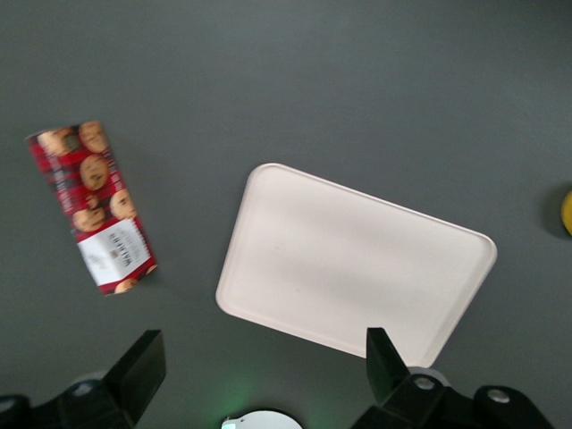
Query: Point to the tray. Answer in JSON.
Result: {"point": [357, 268]}
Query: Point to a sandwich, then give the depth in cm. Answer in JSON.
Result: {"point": null, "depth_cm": null}
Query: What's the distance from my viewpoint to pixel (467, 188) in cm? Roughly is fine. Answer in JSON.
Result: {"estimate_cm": 49}
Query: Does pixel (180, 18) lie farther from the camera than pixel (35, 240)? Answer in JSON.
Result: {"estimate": false}
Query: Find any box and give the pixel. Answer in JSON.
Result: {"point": [94, 208]}
